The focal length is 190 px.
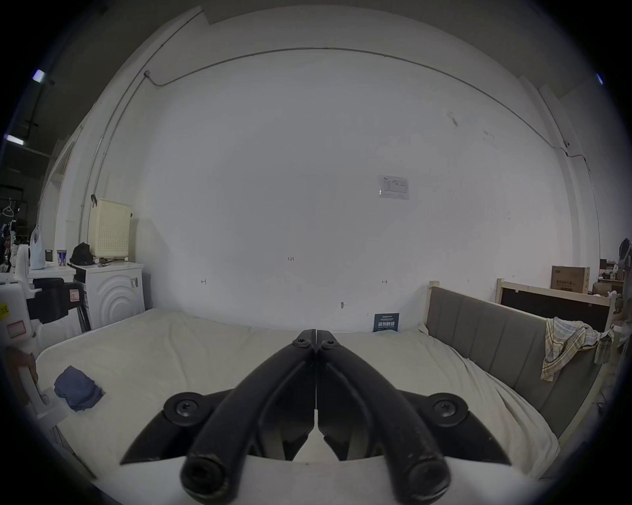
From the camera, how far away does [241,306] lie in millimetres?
1174

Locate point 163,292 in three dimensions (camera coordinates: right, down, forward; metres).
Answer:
(-1.275, 0.333, 1.198)

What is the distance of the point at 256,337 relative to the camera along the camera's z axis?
954 mm

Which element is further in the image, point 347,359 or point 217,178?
point 217,178

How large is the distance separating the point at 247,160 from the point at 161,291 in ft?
4.184

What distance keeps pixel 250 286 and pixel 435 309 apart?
119.0cm

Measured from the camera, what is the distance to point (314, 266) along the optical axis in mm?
1172

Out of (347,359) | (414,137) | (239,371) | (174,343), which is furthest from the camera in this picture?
(414,137)

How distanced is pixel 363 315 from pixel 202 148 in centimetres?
178.1

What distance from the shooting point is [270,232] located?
1.181 meters

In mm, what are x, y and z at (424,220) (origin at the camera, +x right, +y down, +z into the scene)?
(763, -226, 1159)

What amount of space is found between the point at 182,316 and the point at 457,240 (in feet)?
6.852

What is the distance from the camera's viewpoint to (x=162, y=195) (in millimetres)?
1208

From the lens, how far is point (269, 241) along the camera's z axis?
1.180 metres

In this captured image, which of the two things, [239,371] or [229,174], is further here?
[229,174]

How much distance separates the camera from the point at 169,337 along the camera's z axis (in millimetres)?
737

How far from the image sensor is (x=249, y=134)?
118.8 cm
